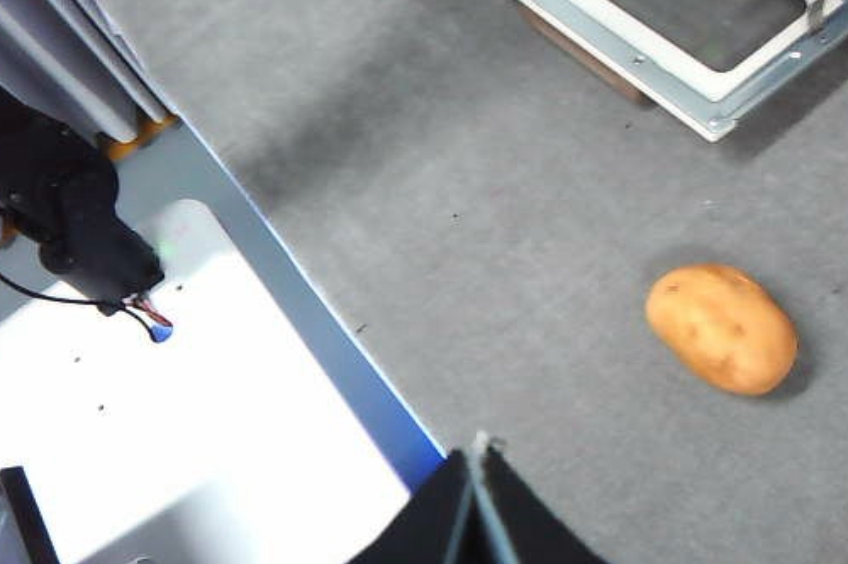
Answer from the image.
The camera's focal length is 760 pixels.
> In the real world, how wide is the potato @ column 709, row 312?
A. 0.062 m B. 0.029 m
A.
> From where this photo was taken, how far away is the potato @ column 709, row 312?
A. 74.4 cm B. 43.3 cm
B.
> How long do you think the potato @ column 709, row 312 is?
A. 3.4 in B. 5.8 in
A.
